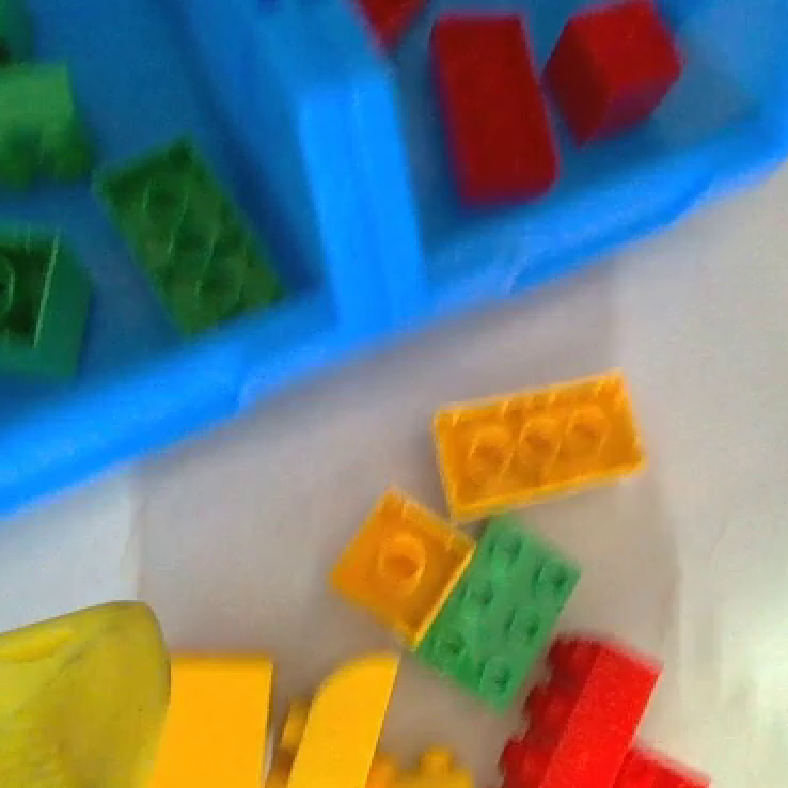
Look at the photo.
Is more or less of the red lego near column 616, row 65 found on the photo's right half than on its left half?
more
If the green lego near column 487, row 637 slid into the red lego near column 616, row 65, which way would the red lego near column 616, row 65 get knocked from the camera's view, left or right?
right
Which side, left or right, should the arm veer to avoid clipping the small yellow brick near column 522, row 449?
left
